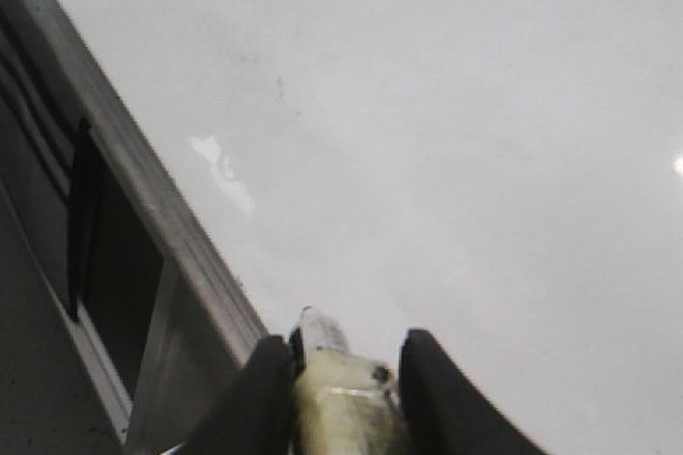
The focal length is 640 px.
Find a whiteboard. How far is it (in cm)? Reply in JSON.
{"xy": [469, 141], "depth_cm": 27.8}
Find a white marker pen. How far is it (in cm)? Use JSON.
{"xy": [346, 429], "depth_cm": 9.2}
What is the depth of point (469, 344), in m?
0.253
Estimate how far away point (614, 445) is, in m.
0.228
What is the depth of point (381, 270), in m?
0.273
